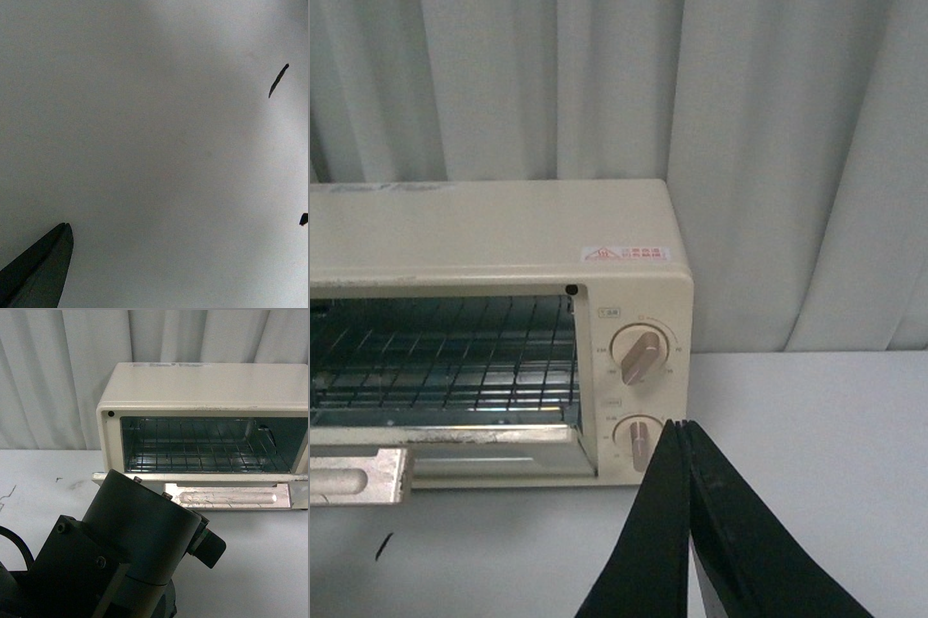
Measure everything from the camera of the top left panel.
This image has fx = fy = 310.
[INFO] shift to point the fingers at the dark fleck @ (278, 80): Right 2.1 inches; up 0.9 inches
